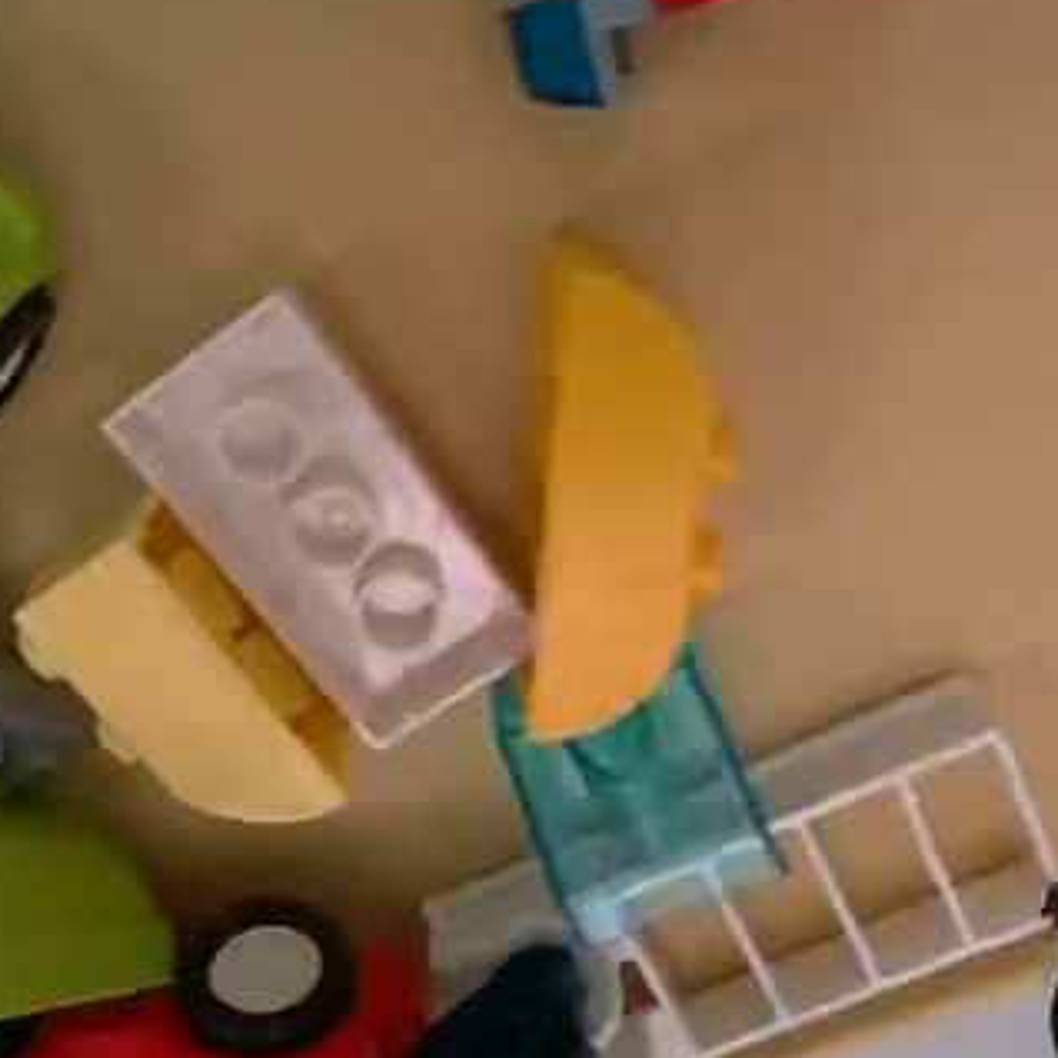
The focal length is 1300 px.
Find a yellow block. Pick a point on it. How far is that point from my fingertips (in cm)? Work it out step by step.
Where the fingertips would meet: pixel (437, 966), depth: about 9.5 cm
Yellow block: pixel (197, 697), depth: about 17.4 cm
Ahead = object depth - fingertip depth = 17.4 - 9.5 = 7.9 cm
Right of the fingertips: about -3.2 cm
Down from the fingertips: about -0.7 cm
Straight-line distance = sqrt(ahead^2 + right^2 + down^2) = sqrt(7.9^2 + (-3.2)^2 + (-0.7)^2) = 8.6 cm
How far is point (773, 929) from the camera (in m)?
0.216
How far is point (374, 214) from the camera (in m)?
0.186
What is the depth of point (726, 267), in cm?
18.8
